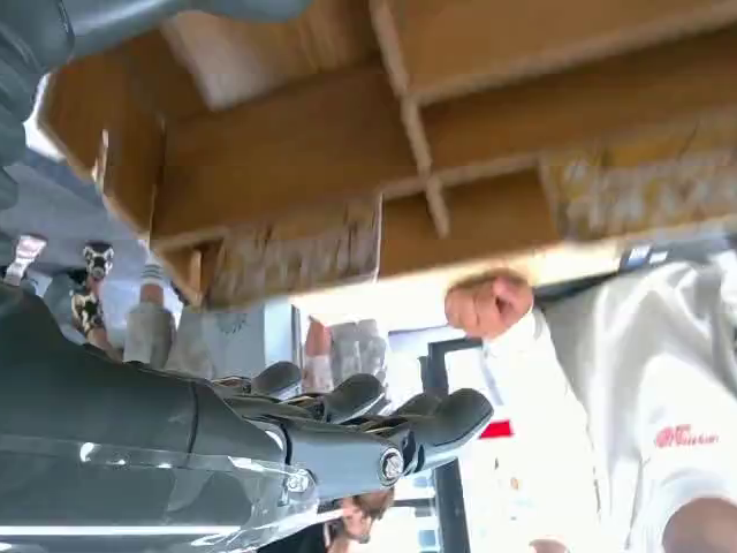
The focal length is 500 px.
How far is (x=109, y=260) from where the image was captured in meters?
2.19

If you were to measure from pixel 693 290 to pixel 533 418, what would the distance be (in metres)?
0.37

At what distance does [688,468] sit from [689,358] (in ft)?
0.59

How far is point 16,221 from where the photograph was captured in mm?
1808

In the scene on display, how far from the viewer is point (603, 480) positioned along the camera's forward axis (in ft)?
2.87

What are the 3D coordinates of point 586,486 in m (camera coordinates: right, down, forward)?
(0.378, 0.365, 0.869)

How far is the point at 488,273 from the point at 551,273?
0.08m

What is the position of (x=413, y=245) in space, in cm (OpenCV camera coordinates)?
(1.7, -1.1, 18.6)

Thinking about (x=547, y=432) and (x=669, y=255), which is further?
(x=547, y=432)

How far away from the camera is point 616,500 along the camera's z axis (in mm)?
864

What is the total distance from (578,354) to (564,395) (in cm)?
13.3

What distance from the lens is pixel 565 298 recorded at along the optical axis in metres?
0.97

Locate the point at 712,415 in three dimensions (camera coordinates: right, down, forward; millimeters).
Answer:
(575, 233, 842)

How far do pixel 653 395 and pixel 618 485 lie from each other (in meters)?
0.17

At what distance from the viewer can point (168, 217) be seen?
188 mm

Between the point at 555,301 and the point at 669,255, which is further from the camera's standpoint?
the point at 555,301

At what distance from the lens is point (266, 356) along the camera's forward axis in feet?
4.43

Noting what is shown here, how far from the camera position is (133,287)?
8.130 feet

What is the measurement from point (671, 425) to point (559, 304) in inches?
10.78

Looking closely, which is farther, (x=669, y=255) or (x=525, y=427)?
(x=525, y=427)

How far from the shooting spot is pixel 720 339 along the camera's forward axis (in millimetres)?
854
